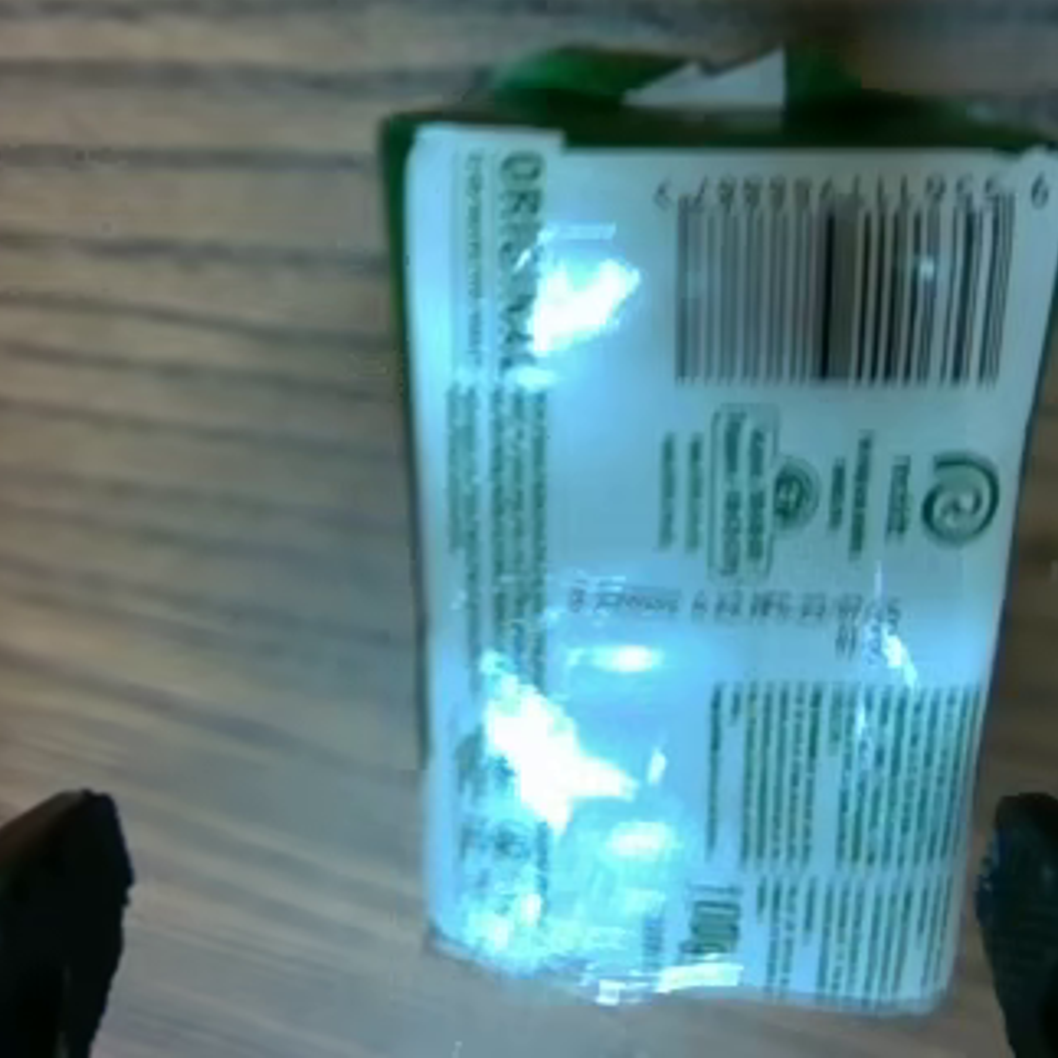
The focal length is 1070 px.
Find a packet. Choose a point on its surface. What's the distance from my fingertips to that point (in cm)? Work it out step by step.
Where the fingertips would meet: at (535, 854), depth ≈ 9.5 cm
Packet: at (732, 257), depth ≈ 8.3 cm
Forward = object depth - fingertip depth = 8.3 - 9.5 = -1.2 cm
Right of the fingertips ≈ 1.5 cm
Down from the fingertips ≈ -5.1 cm
Straight-line distance = √(forward² + right² + down²) = √((-1.2)² + 1.5² + (-5.1)²) = 5.4 cm
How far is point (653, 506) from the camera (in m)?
0.090
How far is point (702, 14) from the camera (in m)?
0.102
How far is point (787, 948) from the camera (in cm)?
10.5
